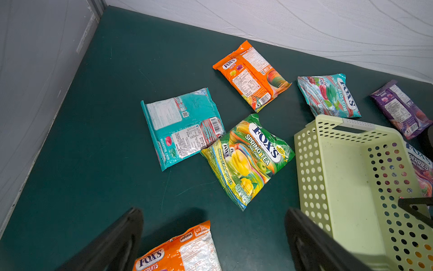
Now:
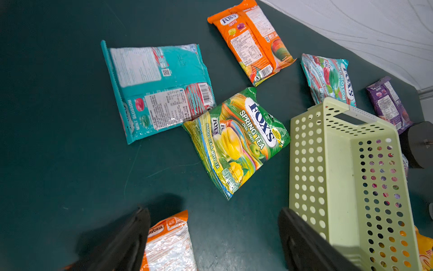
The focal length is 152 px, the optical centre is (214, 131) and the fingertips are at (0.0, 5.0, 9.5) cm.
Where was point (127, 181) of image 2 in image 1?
[162, 199]
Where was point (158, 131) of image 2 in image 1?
[183, 158]
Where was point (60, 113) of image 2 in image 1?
[117, 154]
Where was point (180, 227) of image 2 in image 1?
[204, 234]
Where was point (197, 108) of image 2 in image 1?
[210, 138]
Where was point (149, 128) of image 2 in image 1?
[176, 157]
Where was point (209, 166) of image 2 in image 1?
[224, 183]
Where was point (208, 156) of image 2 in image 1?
[223, 175]
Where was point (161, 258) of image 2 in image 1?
[192, 259]
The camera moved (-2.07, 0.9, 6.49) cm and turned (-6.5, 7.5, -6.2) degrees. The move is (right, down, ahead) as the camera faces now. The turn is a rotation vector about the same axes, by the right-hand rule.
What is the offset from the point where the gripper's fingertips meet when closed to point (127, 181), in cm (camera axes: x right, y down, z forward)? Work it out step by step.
Same point in image 1: (162, 199)
Lens distortion: small
Corrected for the turn = (162, 199) rotated by (6.5, -7.5, 6.2) degrees = (135, 175)
Shift in x = 135 − 127 = 8 px, too small to triangulate
Depth by eye ≈ 20.8 cm
Right of the camera ≈ -11.9 cm
Down from the camera ≈ 6.4 cm
Offset = (right, down, depth) − fingertips = (-11.9, 6.4, 20.8) − (0.0, 5.0, 9.5) = (-11.9, 1.4, 11.3) cm
Between the fingers? no
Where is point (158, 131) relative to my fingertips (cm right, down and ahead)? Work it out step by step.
Same point in image 1: (183, 158)
Lens distortion: small
Corrected for the turn = (183, 158) rotated by (6.5, -7.5, 6.2) degrees = (160, 137)
Shift in y = 137 − 131 = 6 px, too small to triangulate
Depth by eye ≈ 22.3 cm
Right of the camera = (x − centre x) × depth / focal length = (158 − 214) × 22.3 / 152 = -8.2 cm
Down from the camera = (y − centre y) × depth / focal length = (131 − 131) × 22.3 / 152 = 0.0 cm
Offset = (right, down, depth) − fingertips = (-8.2, 0.0, 22.3) − (0.0, 5.0, 9.5) = (-8.2, -5.0, 12.8) cm
Between the fingers? no
